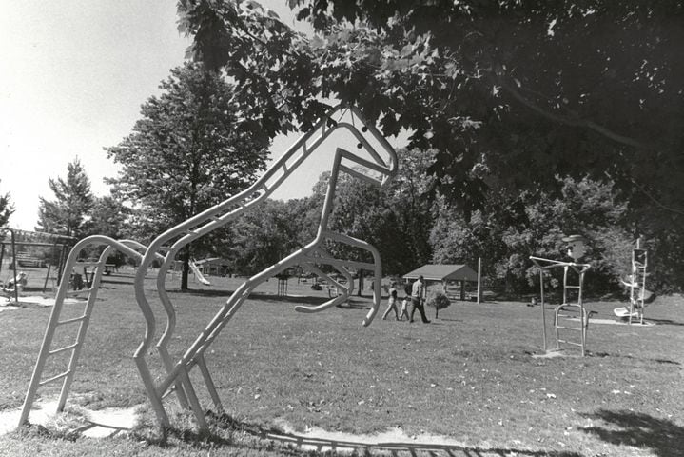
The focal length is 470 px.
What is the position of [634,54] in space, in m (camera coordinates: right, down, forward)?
(2.61, -1.55, 4.23)

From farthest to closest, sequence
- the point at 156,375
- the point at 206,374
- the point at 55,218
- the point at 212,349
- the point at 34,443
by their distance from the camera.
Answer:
the point at 55,218 → the point at 212,349 → the point at 156,375 → the point at 206,374 → the point at 34,443

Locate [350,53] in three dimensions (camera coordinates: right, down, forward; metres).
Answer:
(0.08, -1.65, 4.48)

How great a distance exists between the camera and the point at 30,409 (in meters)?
5.01

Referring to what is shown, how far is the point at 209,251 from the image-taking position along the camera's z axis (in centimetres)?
2967

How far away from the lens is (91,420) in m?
4.93

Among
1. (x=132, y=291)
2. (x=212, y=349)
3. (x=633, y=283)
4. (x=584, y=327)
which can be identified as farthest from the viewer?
(x=132, y=291)

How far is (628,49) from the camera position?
13.9 ft

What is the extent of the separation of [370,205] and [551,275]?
16.3 metres

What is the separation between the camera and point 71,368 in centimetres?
509

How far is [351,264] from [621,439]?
3.73 meters

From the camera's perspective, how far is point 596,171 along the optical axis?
5.20m

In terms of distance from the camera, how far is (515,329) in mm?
15758

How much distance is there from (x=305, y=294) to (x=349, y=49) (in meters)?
28.6

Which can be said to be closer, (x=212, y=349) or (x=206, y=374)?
(x=206, y=374)

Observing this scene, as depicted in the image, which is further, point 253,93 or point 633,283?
point 633,283

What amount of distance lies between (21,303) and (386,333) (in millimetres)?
12467

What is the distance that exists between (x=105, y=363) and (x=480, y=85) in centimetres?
705

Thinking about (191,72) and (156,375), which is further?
(191,72)

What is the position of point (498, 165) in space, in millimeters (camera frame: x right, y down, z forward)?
(1740, -701, 5250)

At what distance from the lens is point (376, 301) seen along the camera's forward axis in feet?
13.5

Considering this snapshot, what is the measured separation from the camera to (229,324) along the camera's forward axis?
13742mm

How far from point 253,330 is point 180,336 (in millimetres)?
2052
